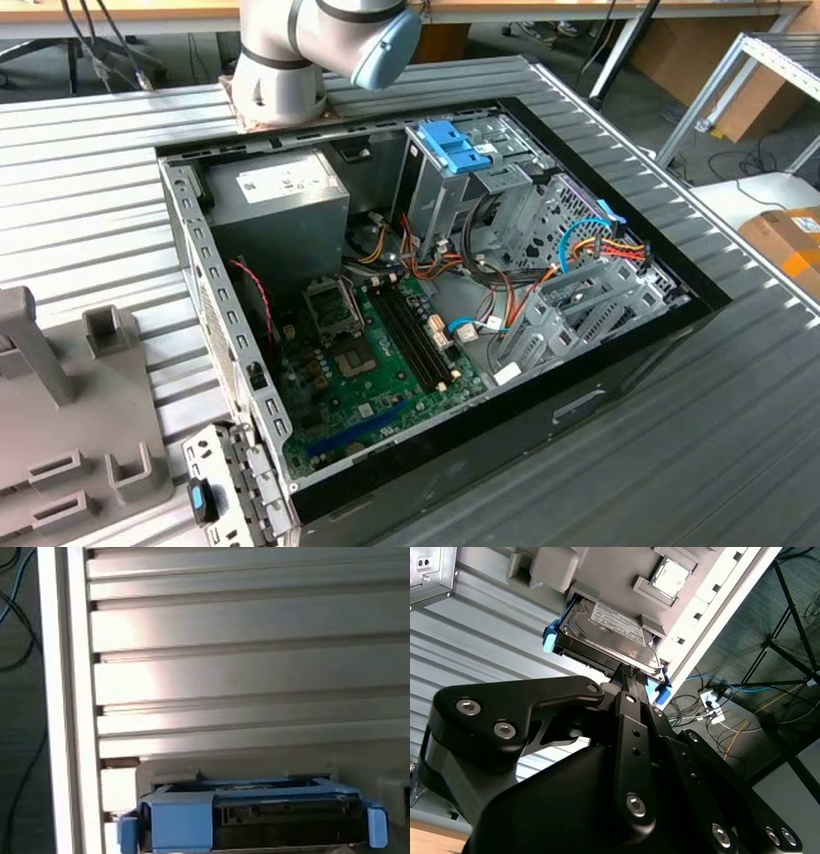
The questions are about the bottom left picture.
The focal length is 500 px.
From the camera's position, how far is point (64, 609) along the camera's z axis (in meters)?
0.392

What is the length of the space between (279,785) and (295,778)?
19 millimetres

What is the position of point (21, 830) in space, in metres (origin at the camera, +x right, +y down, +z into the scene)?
(-0.440, 0.314, 1.204)

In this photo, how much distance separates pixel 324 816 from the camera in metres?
0.212

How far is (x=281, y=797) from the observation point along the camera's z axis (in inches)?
8.95

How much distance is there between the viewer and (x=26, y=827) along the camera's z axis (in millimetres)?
1204

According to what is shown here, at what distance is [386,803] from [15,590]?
114.3 centimetres

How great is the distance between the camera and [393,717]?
0.367 metres

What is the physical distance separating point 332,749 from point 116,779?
162 millimetres

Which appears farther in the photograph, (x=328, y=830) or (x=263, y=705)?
(x=263, y=705)

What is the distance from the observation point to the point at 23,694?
4.051 feet

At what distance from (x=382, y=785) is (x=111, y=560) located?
26.0 cm

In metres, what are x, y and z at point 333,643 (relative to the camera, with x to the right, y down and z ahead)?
(0.096, -0.042, 0.374)

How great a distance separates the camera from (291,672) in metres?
0.374

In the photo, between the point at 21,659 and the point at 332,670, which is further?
the point at 21,659

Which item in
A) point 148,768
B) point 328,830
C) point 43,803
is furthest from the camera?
point 43,803

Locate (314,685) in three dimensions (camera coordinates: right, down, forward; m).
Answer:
(0.082, -0.011, 0.372)

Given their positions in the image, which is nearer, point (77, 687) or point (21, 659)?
point (77, 687)

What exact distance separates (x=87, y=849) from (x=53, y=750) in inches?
3.07

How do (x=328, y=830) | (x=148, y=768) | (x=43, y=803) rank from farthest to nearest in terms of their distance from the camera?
(x=43, y=803) > (x=148, y=768) > (x=328, y=830)

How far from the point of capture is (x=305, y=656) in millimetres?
374

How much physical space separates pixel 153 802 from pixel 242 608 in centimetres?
20.3

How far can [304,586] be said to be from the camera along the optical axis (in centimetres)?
37.9
